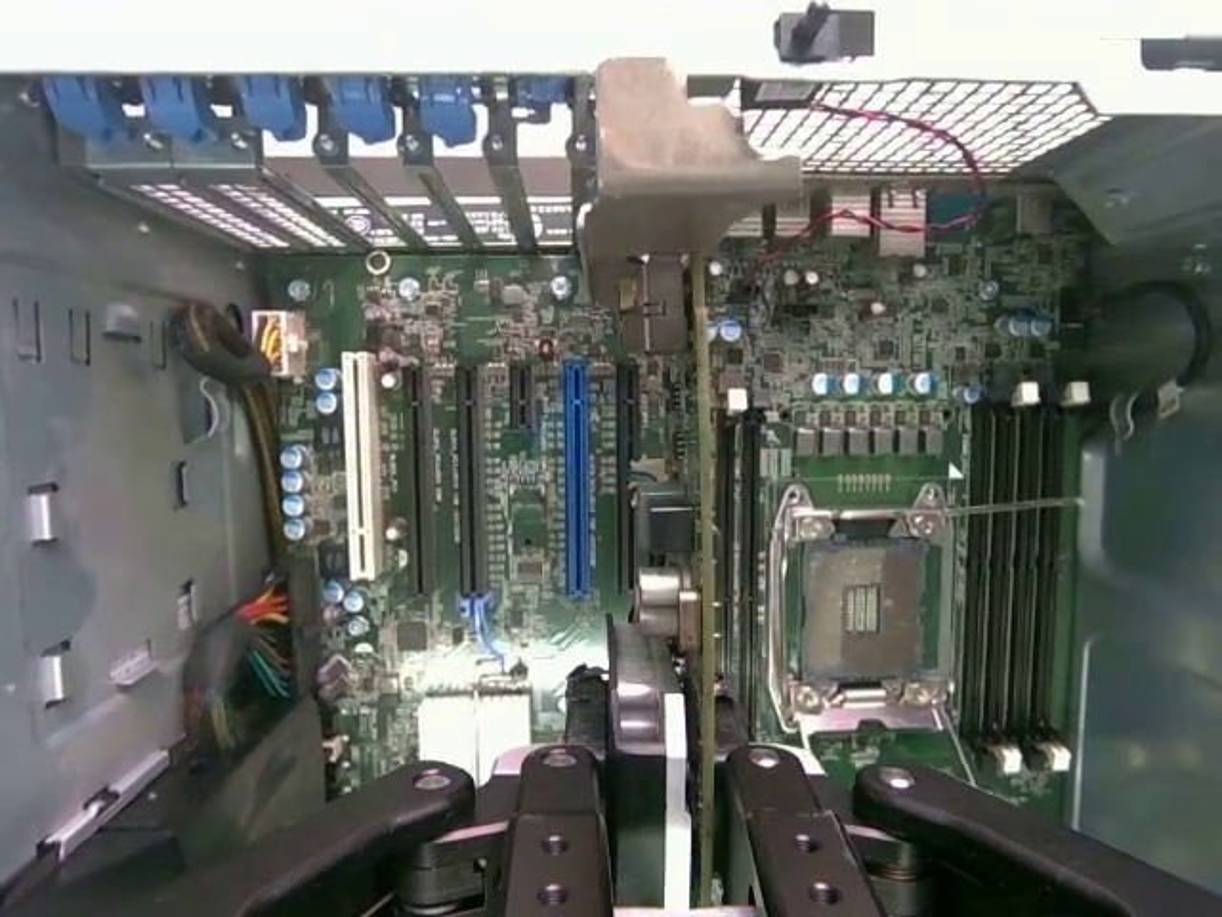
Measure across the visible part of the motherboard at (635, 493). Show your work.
Actual size ~ 30.9 cm
Endpoints: (282, 482), (1061, 507)
Apparent size = sqrt((1061 - 282)**2 + (507 - 482)**2) = 779 px
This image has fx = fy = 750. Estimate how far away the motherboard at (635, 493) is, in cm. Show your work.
Depth = focal length * actual size / apparent size = 750 * 30.9 / 779 = 29.7 cm
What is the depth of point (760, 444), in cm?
29.9
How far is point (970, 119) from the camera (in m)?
0.197
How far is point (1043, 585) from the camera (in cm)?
30.5
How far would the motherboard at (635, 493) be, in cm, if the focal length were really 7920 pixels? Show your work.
Depth = focal length * actual size / apparent size = 7920 * 30.9 / 779 = 314.2 cm
